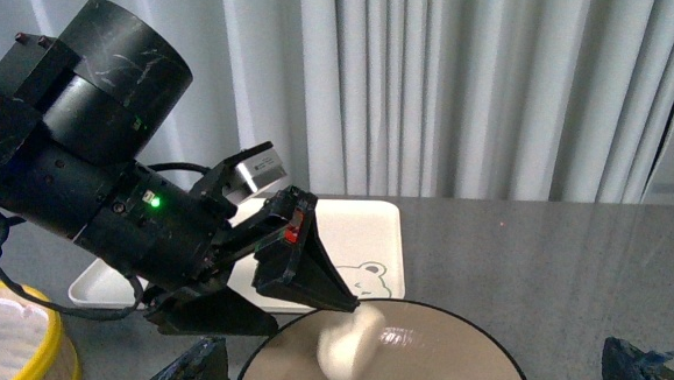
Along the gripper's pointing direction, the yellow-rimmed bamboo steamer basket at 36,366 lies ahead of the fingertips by 17.6 centimetres.
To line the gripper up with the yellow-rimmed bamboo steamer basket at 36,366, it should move 25.6 centimetres left and 18.0 centimetres down.
